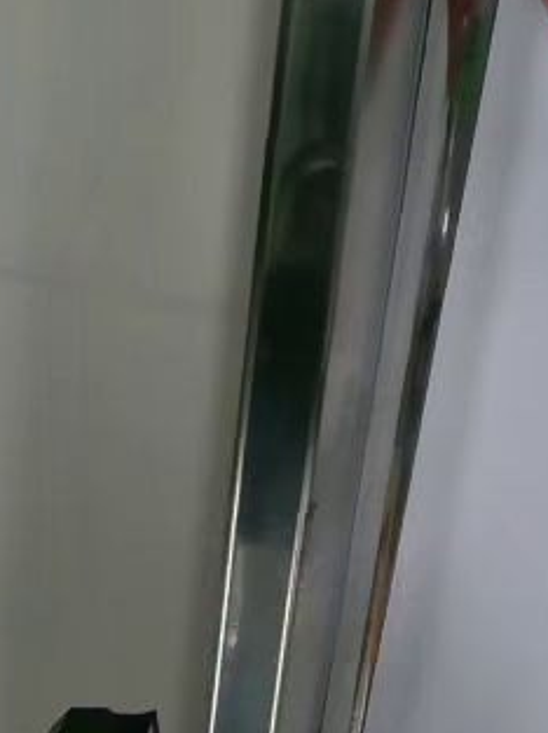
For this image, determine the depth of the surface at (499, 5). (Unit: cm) About 13.0 centimetres.
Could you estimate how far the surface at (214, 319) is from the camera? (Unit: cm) Somewhere near 15.8 centimetres.
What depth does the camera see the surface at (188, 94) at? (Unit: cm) About 14.6 centimetres from the camera.
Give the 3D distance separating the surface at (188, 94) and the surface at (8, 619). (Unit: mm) 107 millimetres
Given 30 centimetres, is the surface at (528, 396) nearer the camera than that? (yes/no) yes
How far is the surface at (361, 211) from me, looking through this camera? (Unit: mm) About 118 millimetres.
